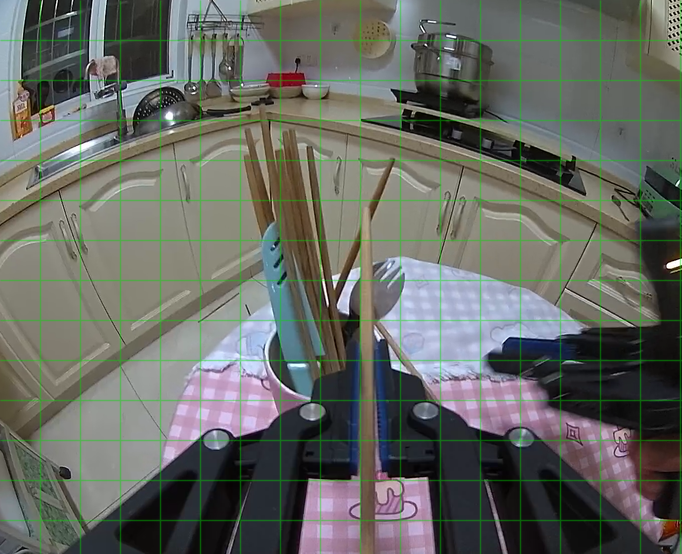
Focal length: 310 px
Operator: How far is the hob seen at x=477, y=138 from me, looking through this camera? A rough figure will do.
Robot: 800 mm
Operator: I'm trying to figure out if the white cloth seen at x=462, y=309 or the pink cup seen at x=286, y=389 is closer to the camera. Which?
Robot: the pink cup
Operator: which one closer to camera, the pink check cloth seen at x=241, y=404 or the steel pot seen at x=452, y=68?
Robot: the pink check cloth
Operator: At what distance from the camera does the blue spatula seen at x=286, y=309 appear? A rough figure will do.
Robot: 207 mm
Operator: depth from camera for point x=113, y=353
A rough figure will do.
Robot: 962 mm
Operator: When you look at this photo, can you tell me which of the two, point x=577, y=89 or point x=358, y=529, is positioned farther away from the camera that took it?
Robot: point x=577, y=89
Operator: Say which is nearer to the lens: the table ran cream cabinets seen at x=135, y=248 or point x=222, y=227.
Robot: the table ran cream cabinets seen at x=135, y=248
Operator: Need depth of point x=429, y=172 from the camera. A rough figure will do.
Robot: 844 mm
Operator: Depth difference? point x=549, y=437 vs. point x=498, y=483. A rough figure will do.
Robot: 179 mm
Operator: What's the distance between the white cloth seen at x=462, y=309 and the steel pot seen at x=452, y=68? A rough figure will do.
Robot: 860 mm
